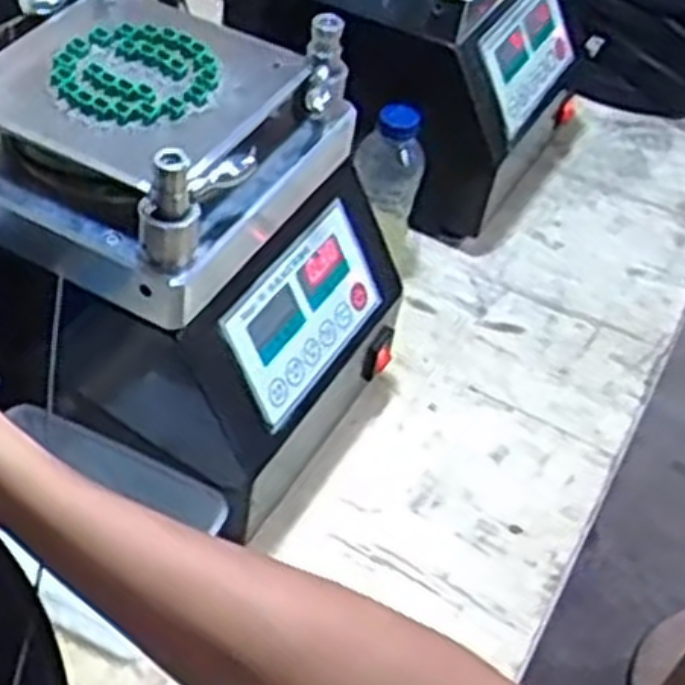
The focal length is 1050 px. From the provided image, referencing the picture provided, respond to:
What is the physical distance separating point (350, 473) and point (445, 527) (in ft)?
0.269

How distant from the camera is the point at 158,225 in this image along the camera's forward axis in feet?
1.872

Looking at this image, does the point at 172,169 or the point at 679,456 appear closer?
the point at 172,169

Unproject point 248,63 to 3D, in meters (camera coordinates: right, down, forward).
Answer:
(-0.061, -0.180, 0.679)

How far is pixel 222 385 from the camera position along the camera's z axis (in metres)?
0.657

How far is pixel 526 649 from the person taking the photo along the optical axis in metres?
0.733

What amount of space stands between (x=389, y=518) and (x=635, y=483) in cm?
118.2

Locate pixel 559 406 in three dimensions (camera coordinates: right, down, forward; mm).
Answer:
(173, 52, 887)

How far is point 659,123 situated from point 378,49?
46.1 centimetres

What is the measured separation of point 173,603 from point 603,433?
0.535 meters

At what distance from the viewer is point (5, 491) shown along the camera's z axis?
414 mm

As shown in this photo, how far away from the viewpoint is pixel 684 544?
184.3 centimetres

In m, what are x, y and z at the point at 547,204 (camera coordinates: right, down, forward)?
(0.197, -0.135, 1.077)

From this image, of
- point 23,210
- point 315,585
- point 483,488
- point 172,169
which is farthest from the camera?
point 483,488

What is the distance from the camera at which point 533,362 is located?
3.034 ft

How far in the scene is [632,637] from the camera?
1.720 m

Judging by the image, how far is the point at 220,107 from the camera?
644mm

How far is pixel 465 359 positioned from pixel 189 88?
369 millimetres

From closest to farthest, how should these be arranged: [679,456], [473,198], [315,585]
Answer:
[315,585] → [473,198] → [679,456]

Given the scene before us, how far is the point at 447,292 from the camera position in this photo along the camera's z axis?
964mm

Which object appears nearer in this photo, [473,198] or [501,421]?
[501,421]

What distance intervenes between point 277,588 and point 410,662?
0.196 feet

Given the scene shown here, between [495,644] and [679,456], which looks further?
[679,456]
